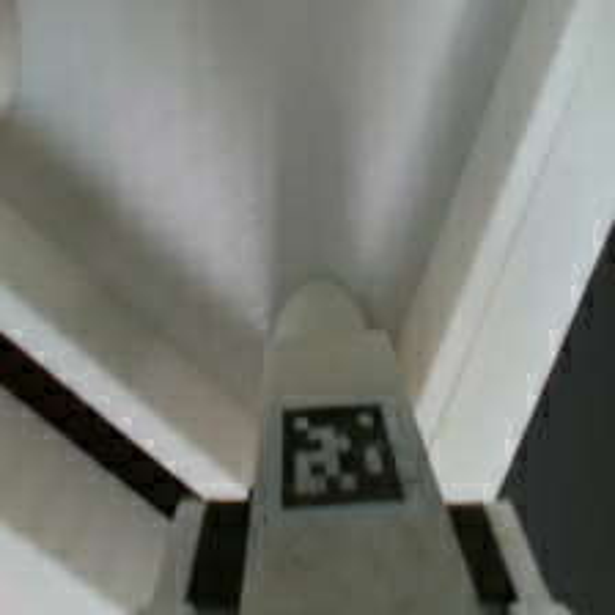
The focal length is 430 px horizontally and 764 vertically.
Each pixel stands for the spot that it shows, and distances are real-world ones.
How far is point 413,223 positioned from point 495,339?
1.08 inches

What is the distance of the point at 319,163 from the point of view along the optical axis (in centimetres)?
11.7

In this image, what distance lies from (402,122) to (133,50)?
2.78 inches

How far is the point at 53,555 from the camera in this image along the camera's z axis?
0.368ft

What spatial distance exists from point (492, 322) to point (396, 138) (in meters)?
0.037

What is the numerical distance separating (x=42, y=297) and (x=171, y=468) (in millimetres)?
38

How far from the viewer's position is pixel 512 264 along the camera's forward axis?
108 millimetres

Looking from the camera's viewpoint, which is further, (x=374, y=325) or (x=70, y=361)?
(x=374, y=325)

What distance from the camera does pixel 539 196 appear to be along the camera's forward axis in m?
0.105

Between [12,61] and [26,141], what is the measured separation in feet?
0.038

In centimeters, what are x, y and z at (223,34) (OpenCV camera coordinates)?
(-2.3, -3.9, 11.1)

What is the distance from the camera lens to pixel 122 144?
11.4cm

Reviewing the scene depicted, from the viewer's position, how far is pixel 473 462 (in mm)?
116

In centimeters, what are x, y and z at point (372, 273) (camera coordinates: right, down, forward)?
(1.7, -0.5, 12.3)

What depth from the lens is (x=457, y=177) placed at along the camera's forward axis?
0.120m

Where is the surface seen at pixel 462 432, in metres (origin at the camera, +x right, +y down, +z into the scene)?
(0.040, 0.019, 0.114)

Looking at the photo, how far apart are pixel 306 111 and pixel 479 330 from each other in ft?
0.180

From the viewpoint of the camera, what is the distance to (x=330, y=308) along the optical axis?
0.117 meters

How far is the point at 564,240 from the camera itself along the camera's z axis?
10.7 cm
